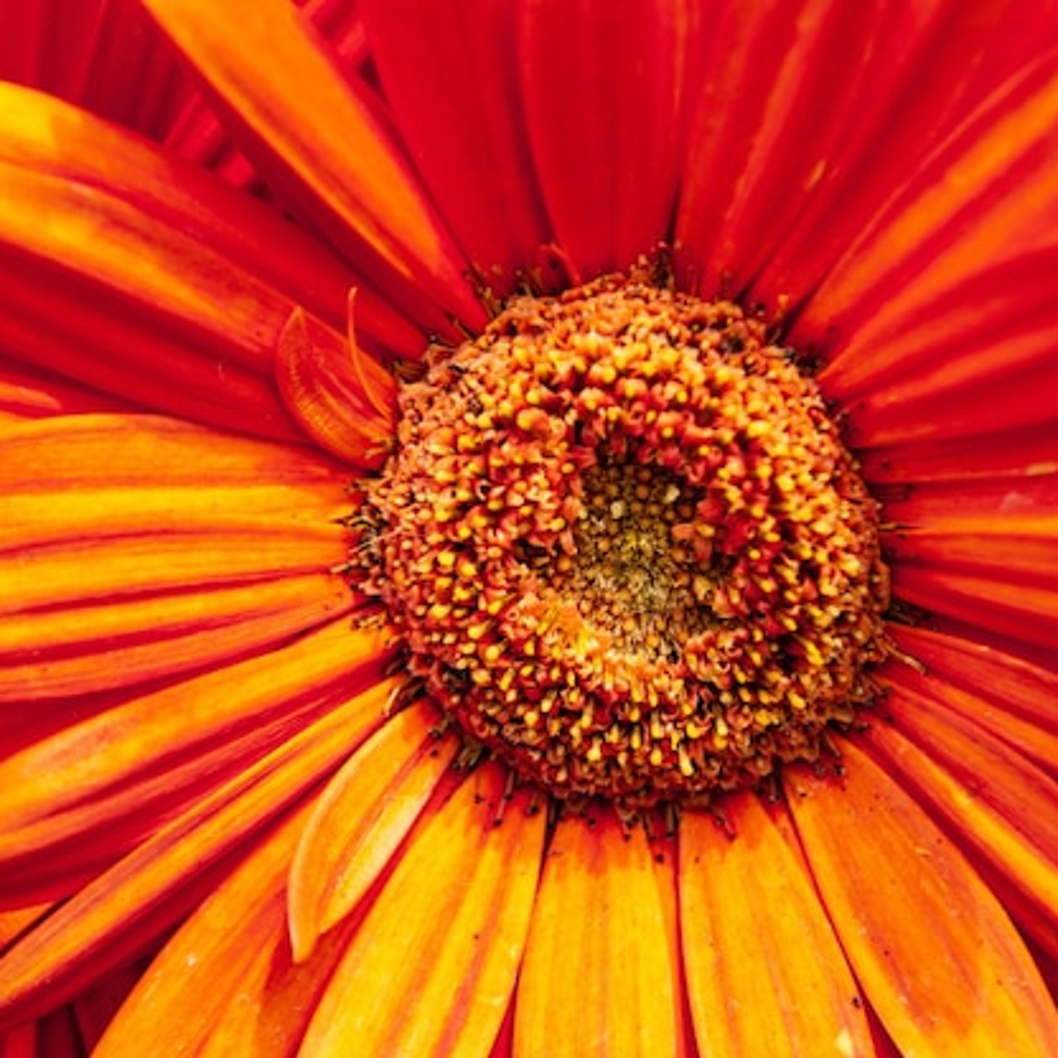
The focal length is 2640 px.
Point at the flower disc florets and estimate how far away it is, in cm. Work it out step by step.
Location: (632, 548)
Edges: (453, 354), (815, 756)
Apparent size = sqrt((815 - 453)^2 + (756 - 354)^2) = 541 px
Real size ≈ 3.2 cm
Distance = focal length * real size / apparent size = 2640 * 3.2 / 541 = 15.6 cm
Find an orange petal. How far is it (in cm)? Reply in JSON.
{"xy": [67, 604], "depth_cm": 13.9}
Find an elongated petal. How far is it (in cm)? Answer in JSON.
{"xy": [143, 186], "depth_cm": 13.8}
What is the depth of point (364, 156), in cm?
14.2
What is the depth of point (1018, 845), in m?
0.14
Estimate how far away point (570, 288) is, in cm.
15.3
